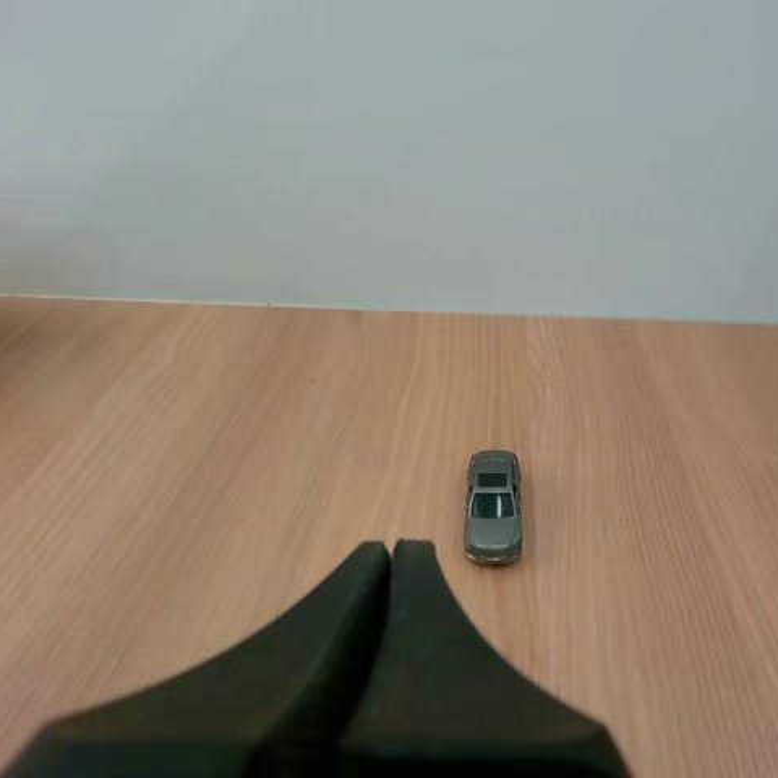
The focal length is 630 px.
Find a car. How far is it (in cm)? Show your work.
Pixel: (491, 477)
Edge pixels: (465, 507), (521, 507)
Apparent size = 521 - 465 = 56 px
Real size ~ 2.5 cm
Distance from the camera = focal length * real size / apparent size = 630 * 2.5 / 56 = 28.1 cm
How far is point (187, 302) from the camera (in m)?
0.496
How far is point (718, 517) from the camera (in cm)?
31.0
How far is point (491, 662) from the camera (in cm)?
7.2
